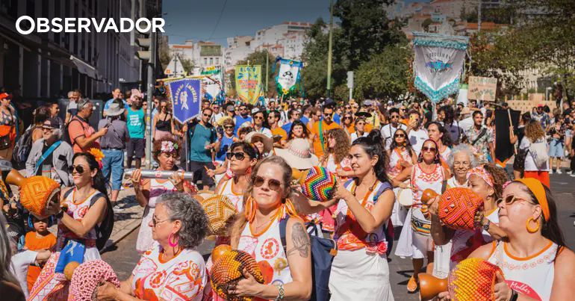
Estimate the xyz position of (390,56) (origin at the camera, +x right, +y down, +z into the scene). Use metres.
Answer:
(8.92, -8.18, 53.78)

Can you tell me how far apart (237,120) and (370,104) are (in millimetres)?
9582

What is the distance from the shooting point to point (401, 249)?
300 inches

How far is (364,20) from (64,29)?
36.9 meters

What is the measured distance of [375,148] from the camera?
4.95 meters

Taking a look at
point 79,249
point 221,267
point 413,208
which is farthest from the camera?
point 413,208

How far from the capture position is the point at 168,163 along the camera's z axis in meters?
6.01

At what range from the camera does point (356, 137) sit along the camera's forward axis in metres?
12.4

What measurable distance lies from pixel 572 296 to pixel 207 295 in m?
1.97

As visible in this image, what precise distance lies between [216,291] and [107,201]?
2.29 metres

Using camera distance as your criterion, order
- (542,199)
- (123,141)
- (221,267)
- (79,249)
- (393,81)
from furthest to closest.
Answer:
(393,81)
(123,141)
(79,249)
(542,199)
(221,267)

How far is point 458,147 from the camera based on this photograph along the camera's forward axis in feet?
20.4

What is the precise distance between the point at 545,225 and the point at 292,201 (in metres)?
1.44

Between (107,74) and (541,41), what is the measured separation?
113ft

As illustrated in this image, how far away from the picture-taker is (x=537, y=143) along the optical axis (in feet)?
39.1

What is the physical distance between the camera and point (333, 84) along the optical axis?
66312 mm

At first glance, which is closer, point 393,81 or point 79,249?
point 79,249

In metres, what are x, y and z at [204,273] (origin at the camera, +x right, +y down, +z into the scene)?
(-0.48, 0.72, 3.59)

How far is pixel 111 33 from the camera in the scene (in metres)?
52.1

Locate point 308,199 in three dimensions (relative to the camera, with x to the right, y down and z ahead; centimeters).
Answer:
(14, 32, 405)

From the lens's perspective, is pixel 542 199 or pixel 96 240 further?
pixel 96 240

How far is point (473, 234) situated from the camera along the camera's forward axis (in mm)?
4488

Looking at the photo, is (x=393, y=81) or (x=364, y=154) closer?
(x=364, y=154)
